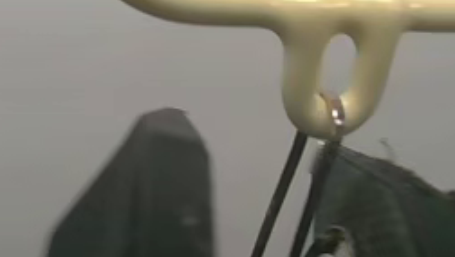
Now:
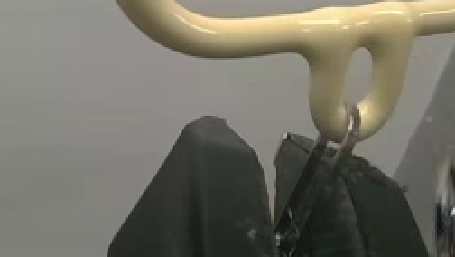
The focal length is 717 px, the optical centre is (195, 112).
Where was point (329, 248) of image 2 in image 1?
on the gripper
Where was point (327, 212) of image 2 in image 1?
on the gripper
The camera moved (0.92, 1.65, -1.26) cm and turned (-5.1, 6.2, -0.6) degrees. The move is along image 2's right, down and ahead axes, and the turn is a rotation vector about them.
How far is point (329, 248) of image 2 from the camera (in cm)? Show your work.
In image 1: it moves with the camera, so can't triangulate
Depth by eye ≈ 7.7 cm
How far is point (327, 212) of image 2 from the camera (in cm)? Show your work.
In image 1: it moves with the camera, so can't triangulate
Depth by eye ≈ 8.0 cm
